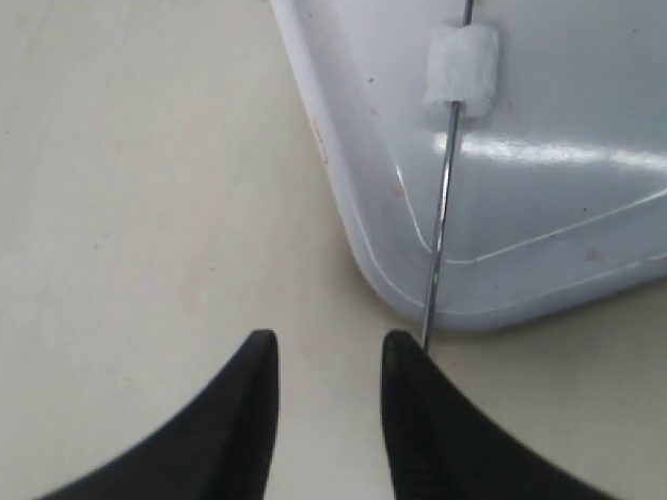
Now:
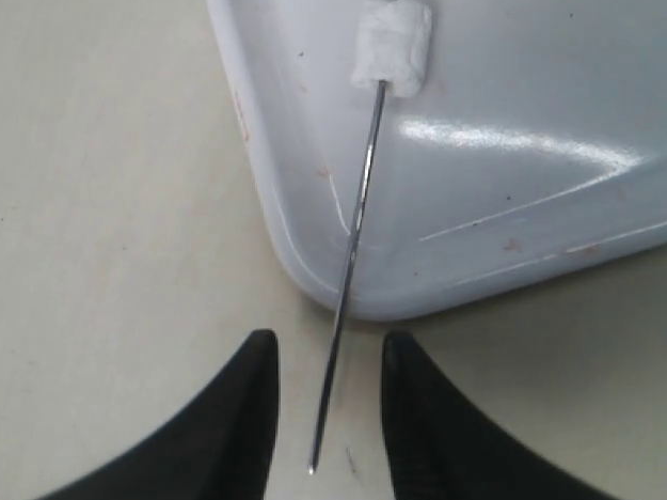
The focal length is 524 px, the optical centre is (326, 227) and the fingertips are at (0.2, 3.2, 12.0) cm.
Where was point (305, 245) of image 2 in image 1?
[388, 262]
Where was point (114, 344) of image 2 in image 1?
[206, 360]
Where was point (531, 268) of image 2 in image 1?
[616, 277]
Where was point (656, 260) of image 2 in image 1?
out of view
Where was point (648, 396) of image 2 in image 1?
out of view
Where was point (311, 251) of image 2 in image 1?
[394, 267]
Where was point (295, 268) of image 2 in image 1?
[379, 284]
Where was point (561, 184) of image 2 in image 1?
[636, 194]
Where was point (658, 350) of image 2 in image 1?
out of view
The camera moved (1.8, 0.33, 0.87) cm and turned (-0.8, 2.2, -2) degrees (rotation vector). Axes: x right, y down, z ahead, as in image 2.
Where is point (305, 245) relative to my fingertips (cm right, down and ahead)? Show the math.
In image 1: (388, 262)
Lens distortion: small
Corrected for the turn = (388, 262) rotated by (0.8, -2.2, 2) degrees = (367, 256)
Parallax in x = 367 - 305 = 62 px
Pixels from centre = 367 - 326 = 41 px
Depth = (focal length · move right - pixels from centre · move ahead) / parallax = (524 · 1.8 - 41 · 0.87) / 62 = (943.2 - 35.67) / 62 = 907.53 / 62 = 14.6 cm
Right of the camera = (x - centre x) · depth / focal length = (305 - 326) · 14.6 / 524 = -0.6 cm
Down from the camera = (y - centre y) · depth / focal length = (245 - 227) · 14.6 / 524 = 0.5 cm
Offset = (right, down, depth) - fingertips = (-0.6, 0.5, 14.6) - (0.2, 3.2, 12.0) = (-0.8, -2.7, 2.6) cm
Between the fingers? no
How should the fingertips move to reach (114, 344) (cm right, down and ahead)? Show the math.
In image 1: (206, 360)
Lens distortion: small
Corrected for the turn = (206, 360) rotated by (0.8, -2.2, 2) degrees = (181, 349)
Parallax in x = 181 - 114 = 67 px
Pixels from centre = 181 - 326 = -145 px
Depth = (focal length · move right - pixels from centre · move ahead) / parallax = (524 · 1.8 - (-145) · 0.87) / 67 = (943.2 - (-126.15)) / 67 = 1069.35 / 67 = 16.0 cm
Right of the camera = (x - centre x) · depth / focal length = (114 - 326) · 16.0 / 524 = -6.5 cm
Down from the camera = (y - centre y) · depth / focal length = (344 - 227) · 16.0 / 524 = 3.6 cm
Offset = (right, down, depth) - fingertips = (-6.5, 3.6, 16.0) - (0.2, 3.2, 12.0) = (-6.7, 0.4, 4.0) cm
Between the fingers? no
